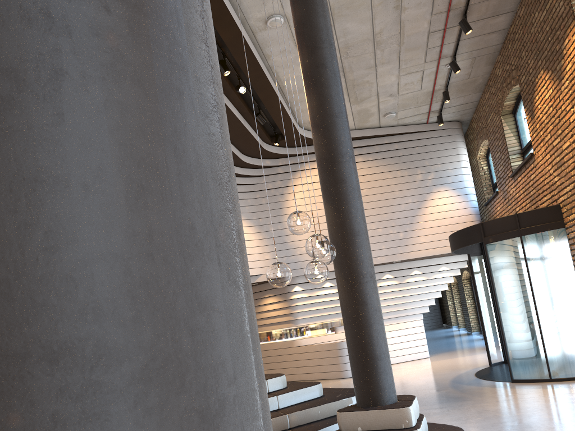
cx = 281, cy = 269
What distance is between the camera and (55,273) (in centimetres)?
24

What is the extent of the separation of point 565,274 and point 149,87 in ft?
29.0

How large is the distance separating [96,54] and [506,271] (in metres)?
8.96

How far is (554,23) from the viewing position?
6.94 meters

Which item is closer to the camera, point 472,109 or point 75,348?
point 75,348

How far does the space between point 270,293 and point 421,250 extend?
13.4ft

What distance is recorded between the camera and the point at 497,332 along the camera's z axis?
10764 millimetres

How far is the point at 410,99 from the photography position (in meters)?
11.2

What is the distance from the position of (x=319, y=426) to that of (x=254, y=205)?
802 cm

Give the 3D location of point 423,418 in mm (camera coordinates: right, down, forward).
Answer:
(1283, 1356, 4474)

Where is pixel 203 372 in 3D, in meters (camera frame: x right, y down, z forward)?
(-0.05, 0.06, 0.29)

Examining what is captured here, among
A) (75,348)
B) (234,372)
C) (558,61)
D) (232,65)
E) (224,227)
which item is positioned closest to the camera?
(75,348)

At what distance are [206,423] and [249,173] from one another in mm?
12543

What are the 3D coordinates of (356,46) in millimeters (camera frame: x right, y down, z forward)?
(1313, -3898, 8659)

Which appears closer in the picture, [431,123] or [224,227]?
[224,227]

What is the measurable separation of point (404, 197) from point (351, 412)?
9.33 meters

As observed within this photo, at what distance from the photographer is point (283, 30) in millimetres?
7851

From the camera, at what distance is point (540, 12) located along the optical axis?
7.36 m

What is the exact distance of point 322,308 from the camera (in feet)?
45.2

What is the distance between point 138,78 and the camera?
29 cm

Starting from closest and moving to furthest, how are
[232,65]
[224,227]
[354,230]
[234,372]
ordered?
[234,372] → [224,227] → [354,230] → [232,65]

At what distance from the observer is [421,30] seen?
334 inches
